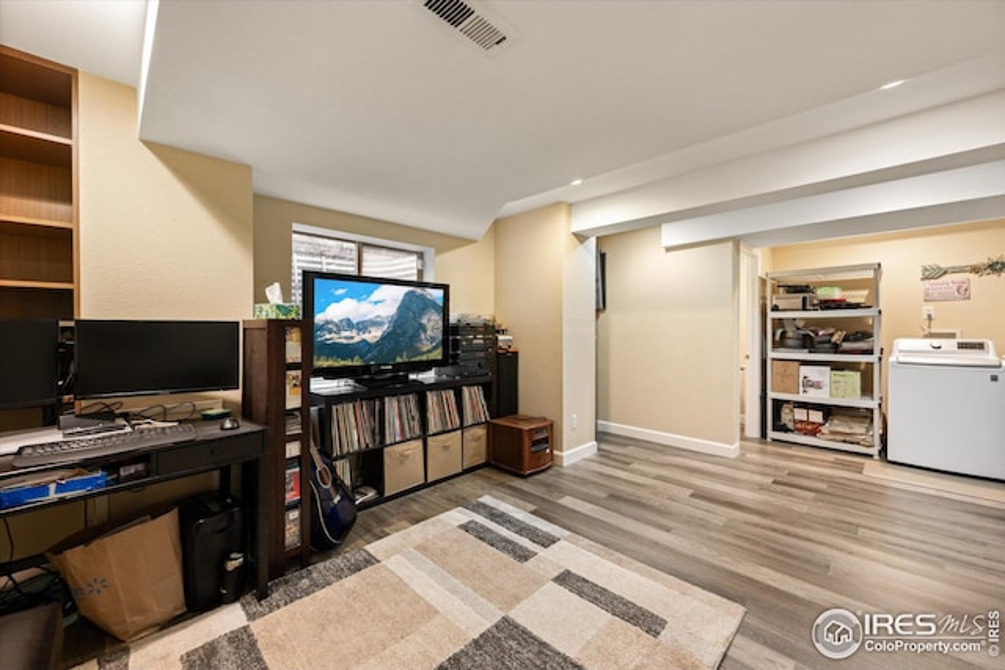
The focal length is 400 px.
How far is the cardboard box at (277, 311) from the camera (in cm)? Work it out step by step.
Opposite edges: (252, 310), (300, 311)
Real size ≈ 25.0 cm
Size in the image = √((300 - 252)² + (311 - 310)²) = 48 px
Distance from the camera = focal length · real size / size in the image = 400 · 25.0 / 48 = 208.3 cm
